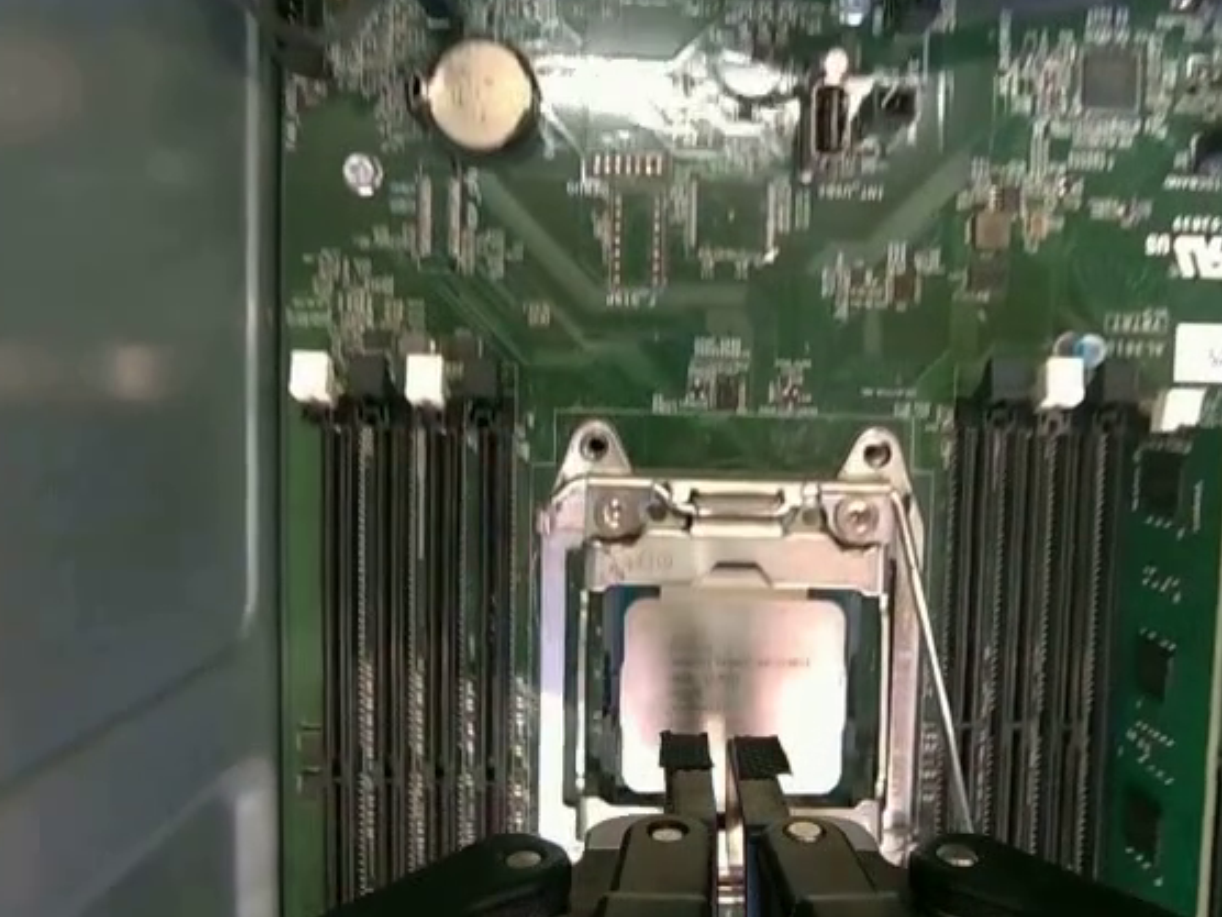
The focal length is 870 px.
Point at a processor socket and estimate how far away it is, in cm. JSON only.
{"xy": [713, 605], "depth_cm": 16.9}
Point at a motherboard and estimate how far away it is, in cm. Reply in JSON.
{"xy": [856, 372], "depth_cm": 17.5}
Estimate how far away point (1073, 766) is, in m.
0.177
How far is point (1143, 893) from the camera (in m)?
0.163
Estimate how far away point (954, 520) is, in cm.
17.6
